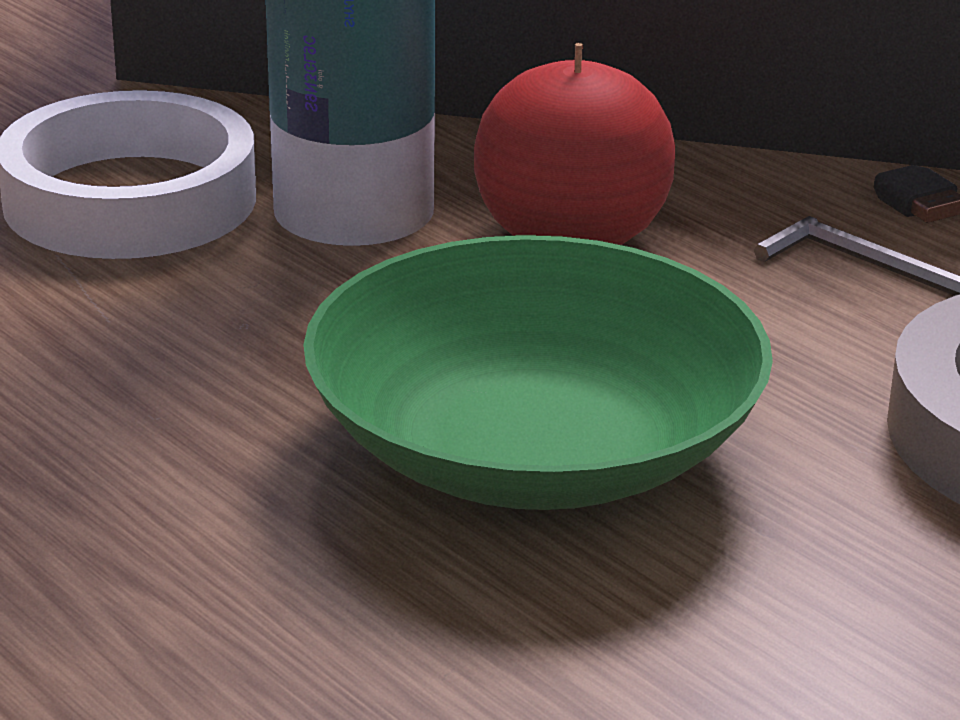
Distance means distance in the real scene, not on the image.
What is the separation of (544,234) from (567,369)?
7.2 cm

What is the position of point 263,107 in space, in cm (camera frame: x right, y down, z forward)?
(-8.9, -10.4, 90.3)

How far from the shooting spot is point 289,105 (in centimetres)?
78.0

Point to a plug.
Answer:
(918, 193)

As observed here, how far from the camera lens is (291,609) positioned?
2.003 ft

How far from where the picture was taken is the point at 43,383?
0.713m

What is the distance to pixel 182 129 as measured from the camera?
85.0 centimetres

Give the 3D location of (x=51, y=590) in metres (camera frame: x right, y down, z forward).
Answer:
(-0.120, 0.065, 0.617)

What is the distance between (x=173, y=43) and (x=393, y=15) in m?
0.181

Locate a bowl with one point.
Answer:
[537,368]

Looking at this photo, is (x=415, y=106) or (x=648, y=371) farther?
(x=415, y=106)

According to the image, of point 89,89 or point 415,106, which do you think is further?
point 89,89

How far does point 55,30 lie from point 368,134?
253 mm

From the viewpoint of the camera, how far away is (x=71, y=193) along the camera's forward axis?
77.8 cm

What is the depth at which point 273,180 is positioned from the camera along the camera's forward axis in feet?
2.659

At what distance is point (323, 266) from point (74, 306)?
0.089 metres

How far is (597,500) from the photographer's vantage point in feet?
2.059

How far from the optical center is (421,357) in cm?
70.8

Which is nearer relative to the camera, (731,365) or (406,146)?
(731,365)
